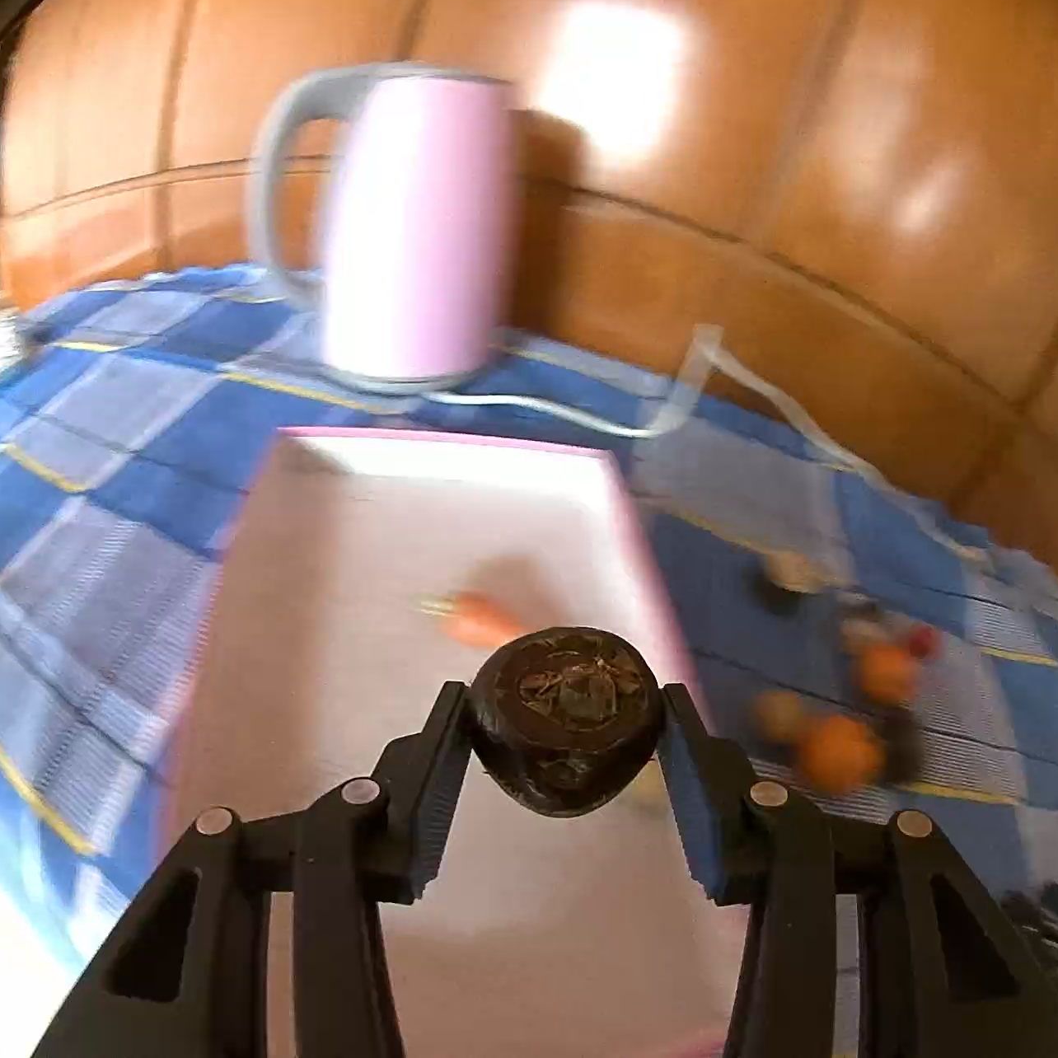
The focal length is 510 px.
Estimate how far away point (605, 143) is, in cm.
34.7
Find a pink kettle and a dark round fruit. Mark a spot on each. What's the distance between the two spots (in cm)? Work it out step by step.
Pink kettle: at (417, 208), depth ≈ 25.4 cm
Dark round fruit: at (568, 702), depth ≈ 9.8 cm
Offset across the image ≈ 26.7 cm
Depth offset = 25.4 − 9.8 = 15.6 cm
Straight-line distance = √(offset across the image² + depth offset²) = √(26.7² + 15.6²) = 30.9 cm
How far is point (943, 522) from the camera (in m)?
0.476
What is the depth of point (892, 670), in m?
0.242
